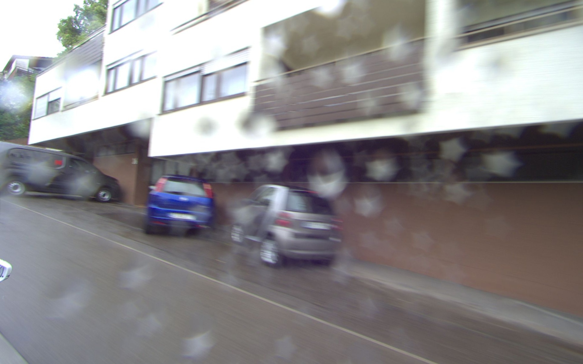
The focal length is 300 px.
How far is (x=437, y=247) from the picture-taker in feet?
21.3

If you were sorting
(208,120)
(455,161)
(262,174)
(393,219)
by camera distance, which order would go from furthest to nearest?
(262,174) → (208,120) → (393,219) → (455,161)

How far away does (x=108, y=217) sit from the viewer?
28.7ft

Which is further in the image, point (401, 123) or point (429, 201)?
point (429, 201)

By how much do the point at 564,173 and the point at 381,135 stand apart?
11.2ft

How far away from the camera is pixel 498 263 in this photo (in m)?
5.88

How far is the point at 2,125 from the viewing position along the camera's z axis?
19139 mm

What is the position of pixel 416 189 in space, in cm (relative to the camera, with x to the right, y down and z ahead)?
(283, -3, 687)

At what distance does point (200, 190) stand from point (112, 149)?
1114 centimetres

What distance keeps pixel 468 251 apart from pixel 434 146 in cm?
229

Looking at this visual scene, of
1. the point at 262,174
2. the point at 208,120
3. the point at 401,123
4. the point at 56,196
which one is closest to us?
the point at 401,123

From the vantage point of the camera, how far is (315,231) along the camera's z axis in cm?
583

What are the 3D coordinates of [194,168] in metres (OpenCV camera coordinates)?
(-3.73, -0.78, 11.41)

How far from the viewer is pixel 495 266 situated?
5.89 metres

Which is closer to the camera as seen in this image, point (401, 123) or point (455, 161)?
point (401, 123)

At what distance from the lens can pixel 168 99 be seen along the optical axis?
1023 cm

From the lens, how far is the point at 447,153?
21.5ft

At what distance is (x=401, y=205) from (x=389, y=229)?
24.1 inches

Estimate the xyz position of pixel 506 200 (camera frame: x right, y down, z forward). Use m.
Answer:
(4.20, 0.19, 5.88)

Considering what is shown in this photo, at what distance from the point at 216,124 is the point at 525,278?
7.76 meters

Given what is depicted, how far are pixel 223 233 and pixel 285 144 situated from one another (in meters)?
3.39

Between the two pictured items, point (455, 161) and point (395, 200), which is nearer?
point (455, 161)

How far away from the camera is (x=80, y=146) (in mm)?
17143
